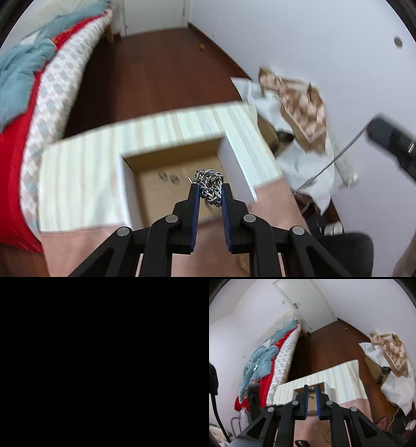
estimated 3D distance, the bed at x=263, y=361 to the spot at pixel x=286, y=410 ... 0.951 m.
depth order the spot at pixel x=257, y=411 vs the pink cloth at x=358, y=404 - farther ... The pink cloth at x=358, y=404.
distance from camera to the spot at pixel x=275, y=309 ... 1.623 m.
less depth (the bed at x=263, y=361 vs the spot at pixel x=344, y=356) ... The bed at x=263, y=361.
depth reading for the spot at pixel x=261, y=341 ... 2.175 m.
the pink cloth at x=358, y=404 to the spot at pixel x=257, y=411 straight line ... 0.335 m.
